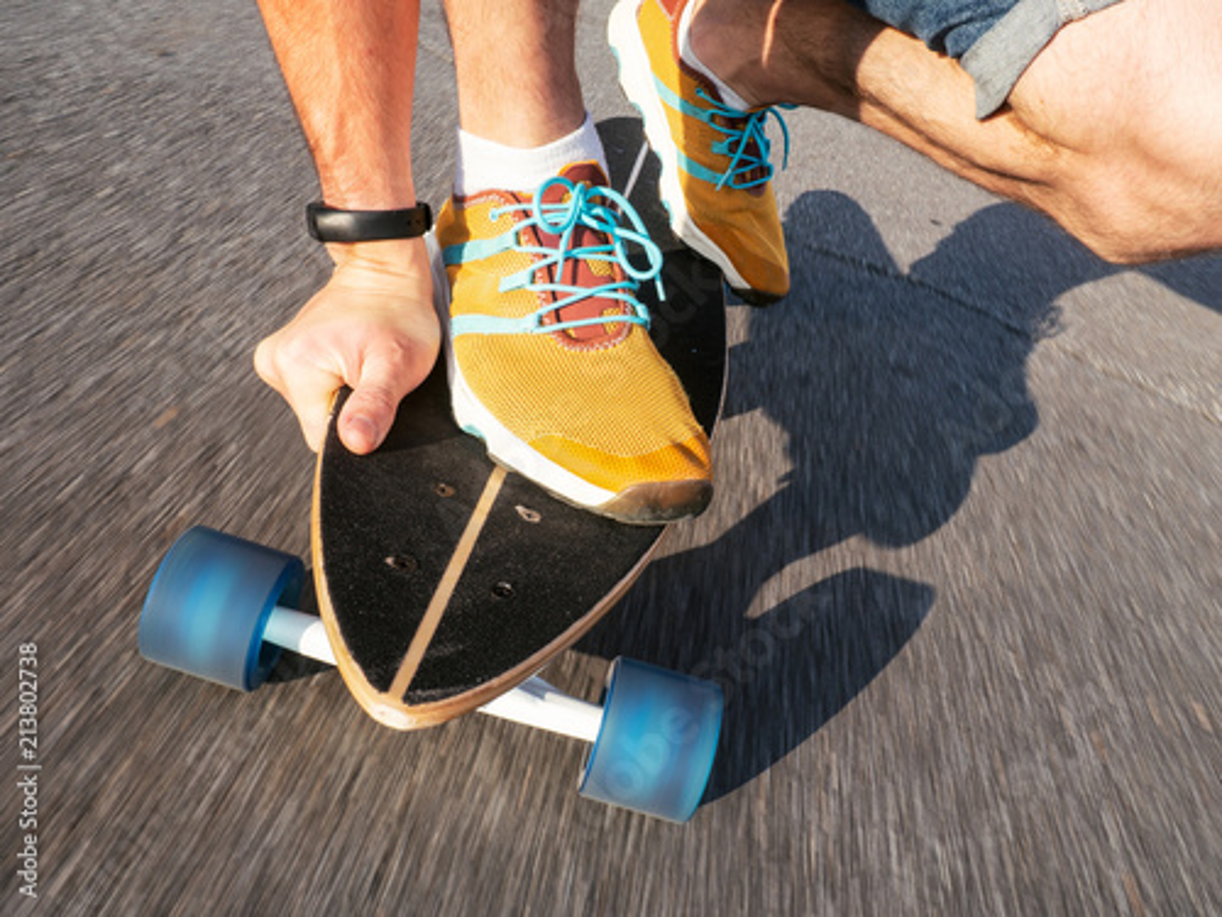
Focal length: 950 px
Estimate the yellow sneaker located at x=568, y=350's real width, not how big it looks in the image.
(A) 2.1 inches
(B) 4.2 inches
(B) 4.2 inches

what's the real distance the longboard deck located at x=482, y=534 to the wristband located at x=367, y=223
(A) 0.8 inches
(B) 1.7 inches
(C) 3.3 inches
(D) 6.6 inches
(D) 6.6 inches

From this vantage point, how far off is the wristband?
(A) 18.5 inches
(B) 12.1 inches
(A) 18.5 inches

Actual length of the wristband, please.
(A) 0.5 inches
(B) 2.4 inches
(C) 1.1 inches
(B) 2.4 inches

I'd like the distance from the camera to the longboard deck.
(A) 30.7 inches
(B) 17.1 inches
(B) 17.1 inches

